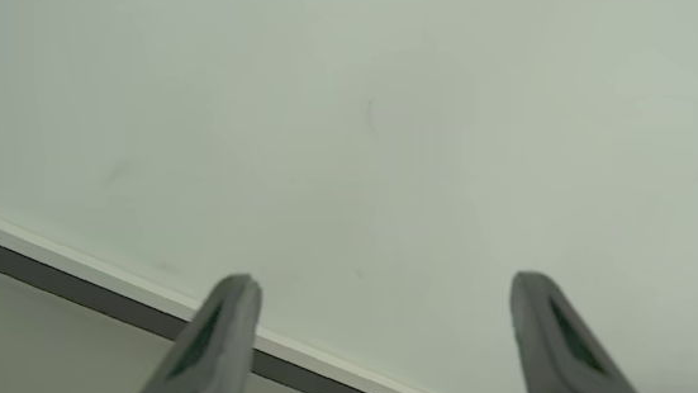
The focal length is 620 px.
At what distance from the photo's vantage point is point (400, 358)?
75.1cm

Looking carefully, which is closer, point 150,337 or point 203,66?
point 203,66

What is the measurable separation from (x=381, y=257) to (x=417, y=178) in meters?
0.105

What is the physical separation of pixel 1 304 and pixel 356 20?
0.503 metres

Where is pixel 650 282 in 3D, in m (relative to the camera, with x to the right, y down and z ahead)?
(0.336, 0.095, 0.670)

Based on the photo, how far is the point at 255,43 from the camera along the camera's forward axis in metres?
0.589

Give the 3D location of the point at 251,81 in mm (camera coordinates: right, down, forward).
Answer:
(-93, -109, 606)

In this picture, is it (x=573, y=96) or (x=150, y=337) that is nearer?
(x=573, y=96)

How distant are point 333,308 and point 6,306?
370 millimetres

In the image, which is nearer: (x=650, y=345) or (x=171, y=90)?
(x=171, y=90)

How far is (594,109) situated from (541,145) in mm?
59

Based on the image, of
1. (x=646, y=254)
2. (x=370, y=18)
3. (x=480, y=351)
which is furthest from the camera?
(x=480, y=351)

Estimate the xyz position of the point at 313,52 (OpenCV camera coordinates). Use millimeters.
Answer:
(-33, -133, 587)

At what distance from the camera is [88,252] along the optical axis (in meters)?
0.712

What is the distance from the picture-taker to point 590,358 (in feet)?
0.275

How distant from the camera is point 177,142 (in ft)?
2.102

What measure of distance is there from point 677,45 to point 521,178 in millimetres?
184

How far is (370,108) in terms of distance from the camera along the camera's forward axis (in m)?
0.608

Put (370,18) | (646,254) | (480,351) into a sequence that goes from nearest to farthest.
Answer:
(370,18), (646,254), (480,351)

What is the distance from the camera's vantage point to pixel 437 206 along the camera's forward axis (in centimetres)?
64.9

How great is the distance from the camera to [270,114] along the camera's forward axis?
619mm

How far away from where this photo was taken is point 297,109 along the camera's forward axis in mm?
614

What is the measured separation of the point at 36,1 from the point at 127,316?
0.360 meters
